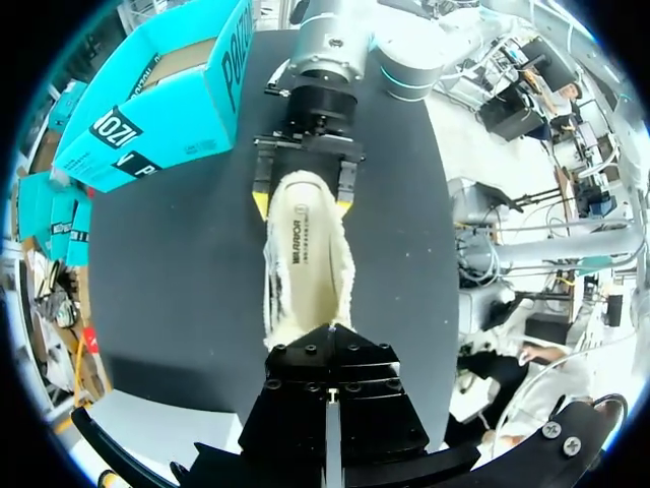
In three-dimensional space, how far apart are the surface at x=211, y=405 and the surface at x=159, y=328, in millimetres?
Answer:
Close to 139 millimetres.
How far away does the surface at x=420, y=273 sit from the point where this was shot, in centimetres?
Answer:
Looks like 31.1 centimetres.
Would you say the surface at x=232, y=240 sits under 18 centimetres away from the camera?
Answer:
no
